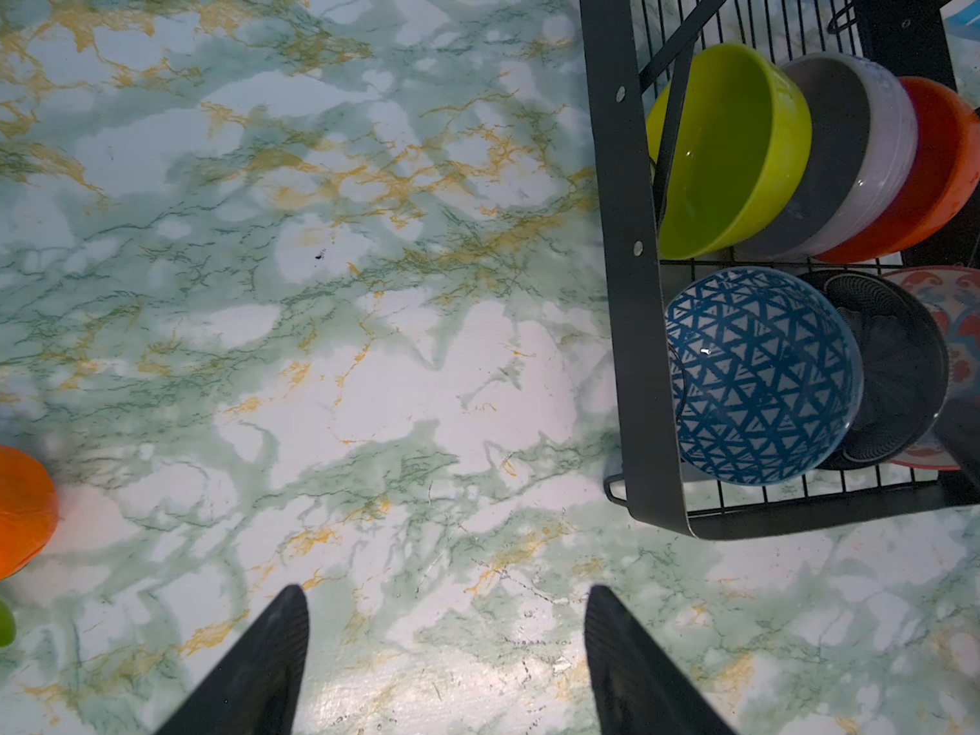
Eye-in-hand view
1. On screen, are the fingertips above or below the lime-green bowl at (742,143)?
Below
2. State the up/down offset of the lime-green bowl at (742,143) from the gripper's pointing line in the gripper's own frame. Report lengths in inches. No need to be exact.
Up 3in
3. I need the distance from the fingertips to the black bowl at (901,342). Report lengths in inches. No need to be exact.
About 13in
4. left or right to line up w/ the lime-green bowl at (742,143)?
Right
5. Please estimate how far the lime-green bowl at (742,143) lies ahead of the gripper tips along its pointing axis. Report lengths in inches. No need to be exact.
About 9in
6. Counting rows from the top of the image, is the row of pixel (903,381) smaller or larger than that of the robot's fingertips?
Smaller
